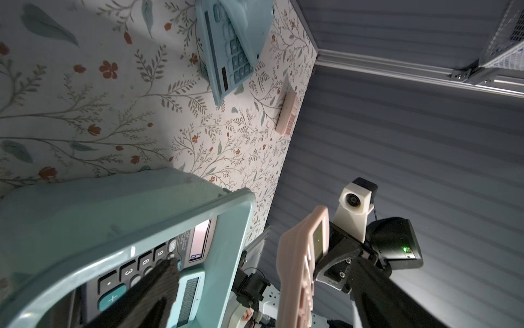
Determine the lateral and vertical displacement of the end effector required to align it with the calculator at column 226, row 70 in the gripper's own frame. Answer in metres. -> left 0.054 metres, up 0.081 metres
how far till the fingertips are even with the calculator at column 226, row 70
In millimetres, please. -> roughly 255 millimetres
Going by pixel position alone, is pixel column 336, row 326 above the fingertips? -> no
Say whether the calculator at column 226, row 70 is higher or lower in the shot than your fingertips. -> higher
